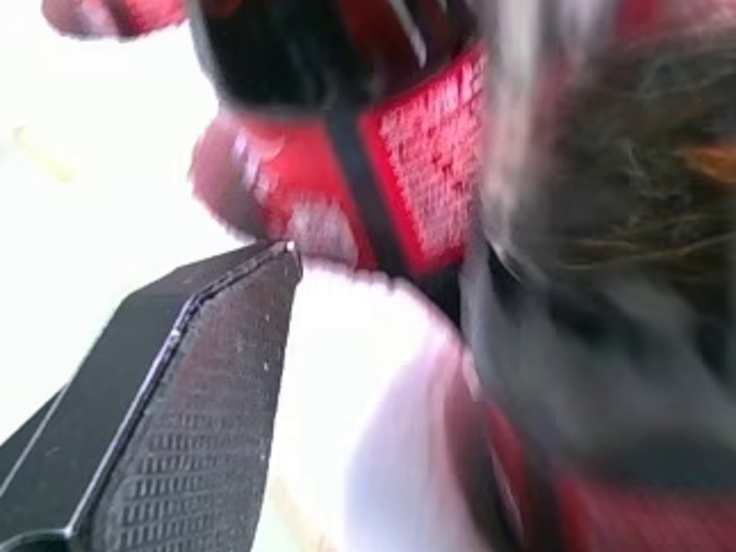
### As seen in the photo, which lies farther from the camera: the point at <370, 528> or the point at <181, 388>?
The point at <370, 528>.

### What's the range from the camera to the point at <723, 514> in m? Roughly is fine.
About 0.09 m.

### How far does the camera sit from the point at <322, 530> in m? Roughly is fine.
About 0.10 m.

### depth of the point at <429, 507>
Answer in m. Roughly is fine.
About 0.10 m.

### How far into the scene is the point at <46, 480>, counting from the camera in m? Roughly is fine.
About 0.06 m.

